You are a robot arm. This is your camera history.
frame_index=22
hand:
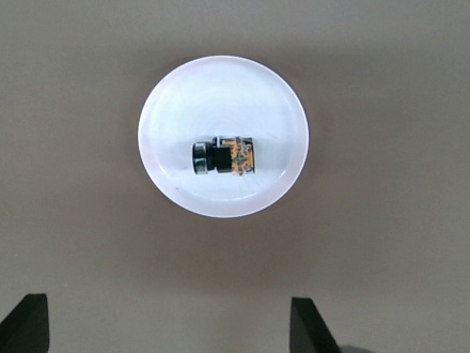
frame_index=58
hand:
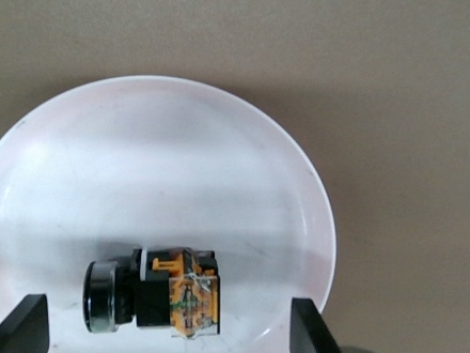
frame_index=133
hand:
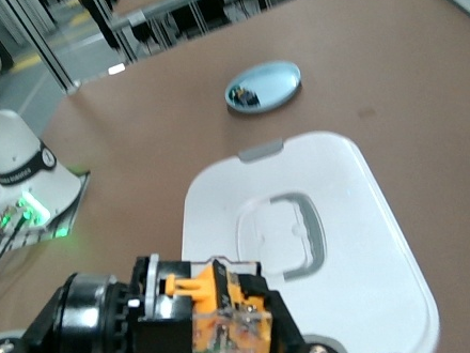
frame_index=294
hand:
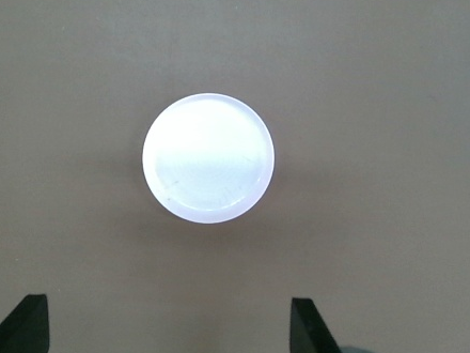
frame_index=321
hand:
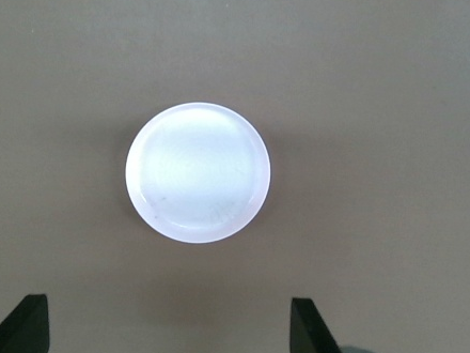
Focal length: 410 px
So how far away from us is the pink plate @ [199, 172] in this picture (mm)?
544 millimeters
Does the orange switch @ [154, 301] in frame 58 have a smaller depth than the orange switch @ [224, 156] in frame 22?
yes
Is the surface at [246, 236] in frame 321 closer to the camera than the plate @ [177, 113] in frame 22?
no
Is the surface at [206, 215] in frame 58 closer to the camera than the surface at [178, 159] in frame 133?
yes
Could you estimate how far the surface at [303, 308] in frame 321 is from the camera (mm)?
142 millimeters
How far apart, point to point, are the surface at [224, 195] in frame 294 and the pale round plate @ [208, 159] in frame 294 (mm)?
59 millimeters
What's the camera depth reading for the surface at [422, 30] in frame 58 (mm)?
204 millimeters
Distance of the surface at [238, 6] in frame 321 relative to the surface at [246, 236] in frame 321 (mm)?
300 millimeters
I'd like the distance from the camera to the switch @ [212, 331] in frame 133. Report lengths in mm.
127 millimeters
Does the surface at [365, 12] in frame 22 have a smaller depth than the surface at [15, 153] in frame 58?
no
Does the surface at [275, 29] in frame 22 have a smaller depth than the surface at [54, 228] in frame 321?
yes
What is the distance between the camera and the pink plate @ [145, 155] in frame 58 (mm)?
206 millimeters
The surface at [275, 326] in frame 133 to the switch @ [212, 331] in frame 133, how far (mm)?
20 millimeters
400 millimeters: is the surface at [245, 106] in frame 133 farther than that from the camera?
yes
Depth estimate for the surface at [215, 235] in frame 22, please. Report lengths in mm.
517 millimeters
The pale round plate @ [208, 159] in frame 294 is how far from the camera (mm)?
596 millimeters
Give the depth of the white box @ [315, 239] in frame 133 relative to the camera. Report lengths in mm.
430 millimeters
